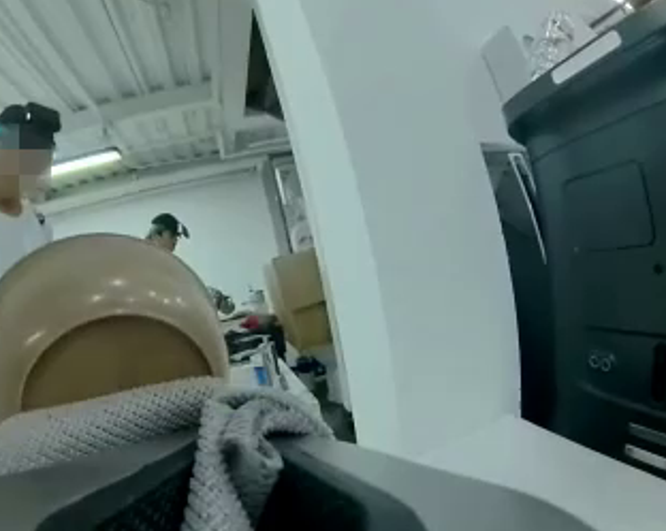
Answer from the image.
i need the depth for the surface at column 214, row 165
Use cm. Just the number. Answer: 327.8
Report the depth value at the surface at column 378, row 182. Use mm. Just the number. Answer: 461
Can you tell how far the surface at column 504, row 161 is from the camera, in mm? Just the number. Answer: 962
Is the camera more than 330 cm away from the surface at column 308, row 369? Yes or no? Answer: no
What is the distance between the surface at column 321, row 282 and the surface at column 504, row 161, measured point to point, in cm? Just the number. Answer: 93.2
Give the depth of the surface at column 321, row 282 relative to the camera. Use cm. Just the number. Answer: 156.7
